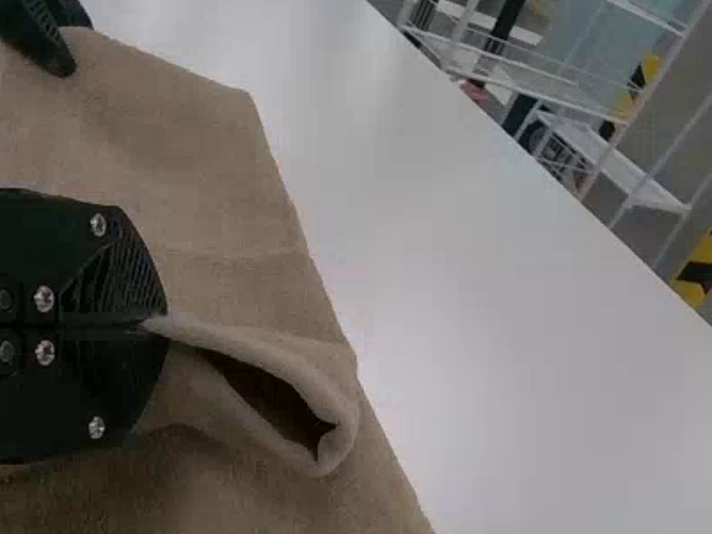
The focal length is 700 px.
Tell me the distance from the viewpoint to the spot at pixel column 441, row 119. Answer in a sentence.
The z-distance from the camera to the spot at pixel column 441, row 119 is 76 centimeters.
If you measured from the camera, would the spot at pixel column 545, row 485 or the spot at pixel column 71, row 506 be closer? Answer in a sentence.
Of the spot at pixel column 545, row 485 and the spot at pixel column 71, row 506, the lower depth value goes to the spot at pixel column 71, row 506.
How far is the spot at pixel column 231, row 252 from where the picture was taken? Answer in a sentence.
Seen from the camera, the spot at pixel column 231, row 252 lies at a depth of 37 centimeters.
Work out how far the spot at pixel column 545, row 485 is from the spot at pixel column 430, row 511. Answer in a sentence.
In the real scene, the spot at pixel column 545, row 485 and the spot at pixel column 430, row 511 are separated by 7 centimeters, point to point.
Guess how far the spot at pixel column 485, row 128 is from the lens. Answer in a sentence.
The spot at pixel column 485, row 128 is at a depth of 79 centimeters.
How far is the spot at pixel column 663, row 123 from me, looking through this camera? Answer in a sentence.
The distance between the camera and the spot at pixel column 663, row 123 comes out to 238 centimeters.
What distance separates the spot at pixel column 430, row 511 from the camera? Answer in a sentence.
Measured from the camera, the spot at pixel column 430, row 511 is 29 centimeters away.
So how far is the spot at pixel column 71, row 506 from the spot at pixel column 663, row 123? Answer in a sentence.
From the spot at pixel column 71, row 506 to the spot at pixel column 663, row 123 it is 250 centimeters.
